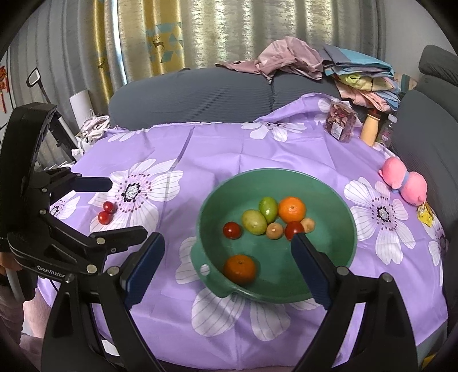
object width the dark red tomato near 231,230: 28 millimeters.
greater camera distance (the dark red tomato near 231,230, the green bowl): The dark red tomato.
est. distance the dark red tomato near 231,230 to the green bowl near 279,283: 106 millimeters.
